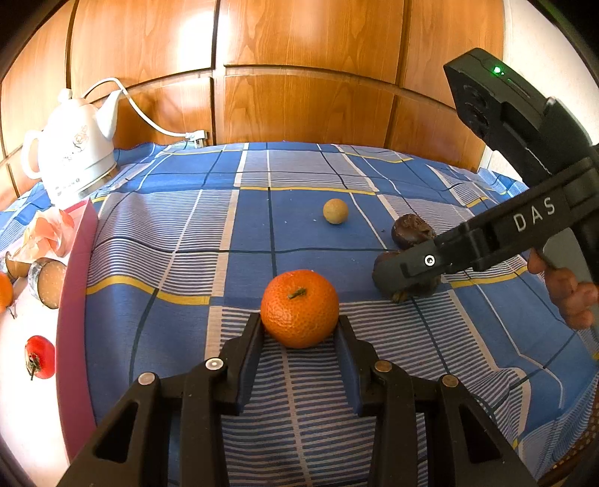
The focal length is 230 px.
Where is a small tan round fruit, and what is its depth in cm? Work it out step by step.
Location: (336, 211)
Edges: (322, 209), (348, 213)
Size in pixels = sqrt((348 - 322)^2 + (213 - 209)^2) = 26 px
Physical size ≈ 2.4 cm
Depth = focal length * physical size / size in pixels = 230 * 2.4 / 26 = 21.2 cm
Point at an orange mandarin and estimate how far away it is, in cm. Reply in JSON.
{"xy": [299, 307], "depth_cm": 9.9}
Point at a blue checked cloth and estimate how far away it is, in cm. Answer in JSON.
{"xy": [239, 232], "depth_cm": 18.7}
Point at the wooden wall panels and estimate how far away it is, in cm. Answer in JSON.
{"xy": [299, 75], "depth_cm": 34.5}
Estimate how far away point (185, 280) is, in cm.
14.2
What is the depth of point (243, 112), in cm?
38.4
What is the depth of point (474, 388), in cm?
9.1
